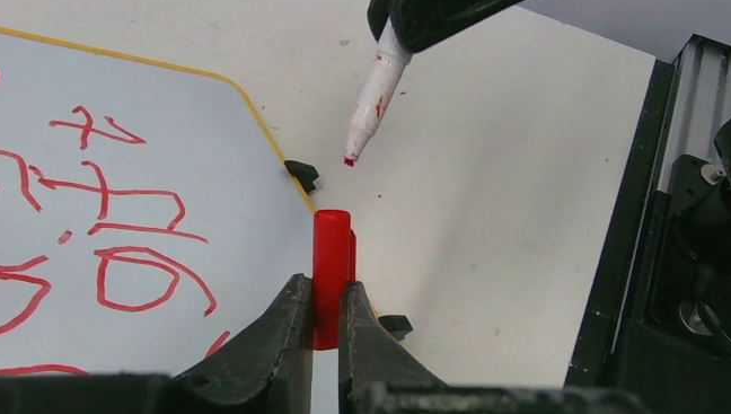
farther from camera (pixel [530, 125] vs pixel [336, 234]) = pixel [530, 125]
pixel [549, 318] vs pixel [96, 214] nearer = pixel [96, 214]
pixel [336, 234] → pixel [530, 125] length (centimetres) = 41.3
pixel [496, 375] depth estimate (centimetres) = 35.4
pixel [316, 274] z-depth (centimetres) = 14.2
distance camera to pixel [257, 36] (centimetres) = 54.3
